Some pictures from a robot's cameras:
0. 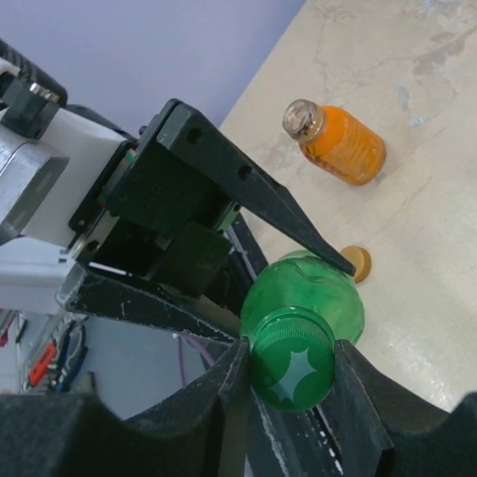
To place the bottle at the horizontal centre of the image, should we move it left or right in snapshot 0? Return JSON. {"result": "left"}
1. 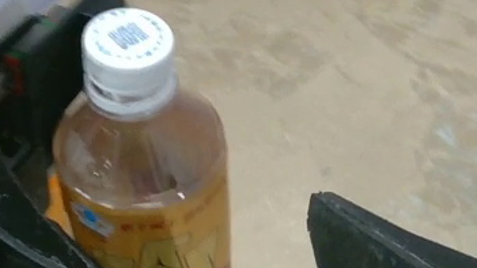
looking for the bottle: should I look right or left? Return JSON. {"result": "left"}
